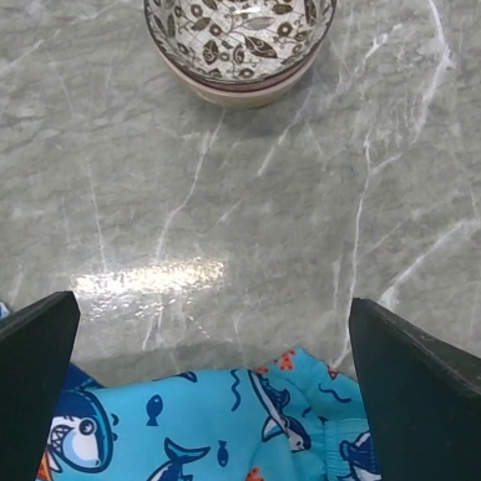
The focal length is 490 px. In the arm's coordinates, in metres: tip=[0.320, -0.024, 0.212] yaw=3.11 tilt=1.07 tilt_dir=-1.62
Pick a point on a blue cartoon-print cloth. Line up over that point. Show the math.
Blue cartoon-print cloth: at (237, 456)
Spot straight below the gripper: (215, 327)
Offset right in the picture ≈ 0.013 m
Offset up in the picture ≈ -0.076 m
Picture right, in the arm's axes = (cos(yaw), sin(yaw)) = (cos(3.11), sin(3.11)) = (-1.000, 0.032)
Picture up, in the arm's axes = (-sin(yaw), cos(yaw)) = (-0.032, -1.000)
Move = offset right × picture right + offset up × picture up = 0.013 × (-1.000, 0.032) + (-0.076) × (-0.032, -1.000) = (-0.011, 0.076) m
Goal = tip + move = (0.320, -0.024) + (-0.011, 0.076) = (0.309, 0.052) m
Distance to move = √((-0.011)² + 0.076²) = 0.077 m
Lined up to begin with (within 0.02 m)? 0.077 ≥ 0.02, so no
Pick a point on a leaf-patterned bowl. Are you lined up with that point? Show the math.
Leaf-patterned bowl: at (237, 15)
Spot straight below the gripper: (215, 327)
Offset right in the picture ≈ 0.011 m
Offset up in the picture ≈ 0.214 m
Picture right, in the arm's axes = (cos(yaw), sin(yaw)) = (cos(3.11), sin(3.11)) = (-1.000, 0.032)
Picture up, in the arm's axes = (-sin(yaw), cos(yaw)) = (-0.032, -1.000)
Move = offset right × picture right + offset up × picture up = 0.011 × (-1.000, 0.032) + 0.214 × (-0.032, -1.000) = (-0.018, -0.214) m
Goal = tip + move = (0.320, -0.024) + (-0.018, -0.214) = (0.302, -0.238) m
Distance to move = √((-0.018)² + (-0.214)²) = 0.215 m
Lined up (within 0.02 m)? 0.215 ≥ 0.02, so no
